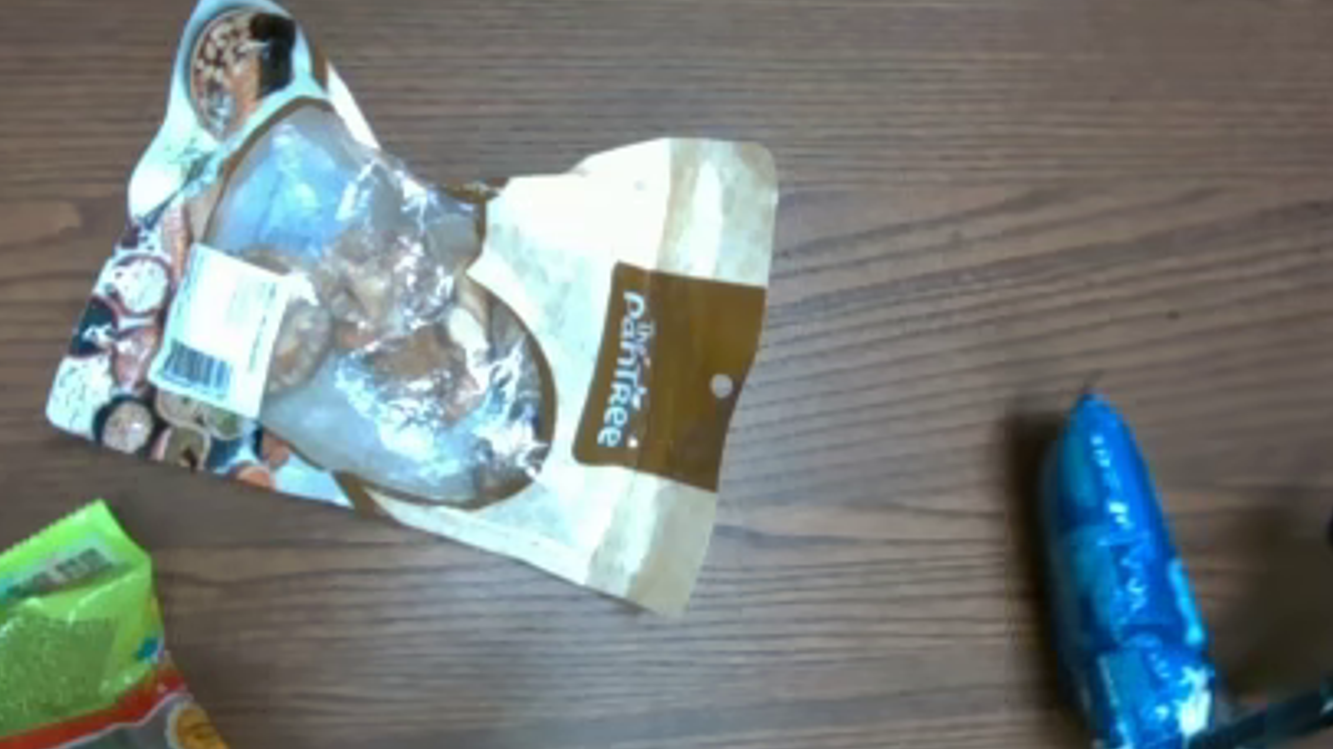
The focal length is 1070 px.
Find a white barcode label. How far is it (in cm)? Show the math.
Pixel: (208, 369)
Opposite edges: (201, 398), (246, 264)
Apparent span = sqrt((246 - 201)**2 + (398 - 264)**2) = 141 px
Physical span ~ 4.5 cm
Distance = focal length * physical span / apparent span = 1070 * 4.5 / 141 = 34.1 cm
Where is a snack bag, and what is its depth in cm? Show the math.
Pixel: (448, 359)
Opposite edges: (128, 200), (739, 394)
Apparent span = sqrt((739 - 128)**2 + (394 - 200)**2) = 641 px
Physical span ~ 21.5 cm
Distance = focal length * physical span / apparent span = 1070 * 21.5 / 641 = 35.9 cm
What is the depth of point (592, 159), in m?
0.388
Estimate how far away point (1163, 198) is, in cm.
43.0
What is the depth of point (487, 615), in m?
0.382
